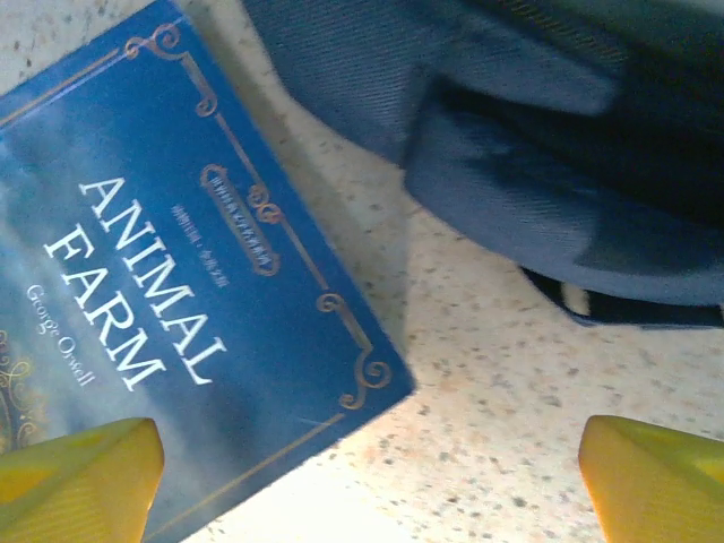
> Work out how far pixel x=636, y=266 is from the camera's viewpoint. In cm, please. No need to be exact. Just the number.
10
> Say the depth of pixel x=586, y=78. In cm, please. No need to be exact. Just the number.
9
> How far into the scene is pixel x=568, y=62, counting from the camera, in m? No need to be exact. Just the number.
0.08
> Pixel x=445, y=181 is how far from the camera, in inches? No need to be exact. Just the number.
4
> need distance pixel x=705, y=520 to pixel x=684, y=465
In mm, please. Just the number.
8
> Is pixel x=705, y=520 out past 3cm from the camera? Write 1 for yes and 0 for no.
1
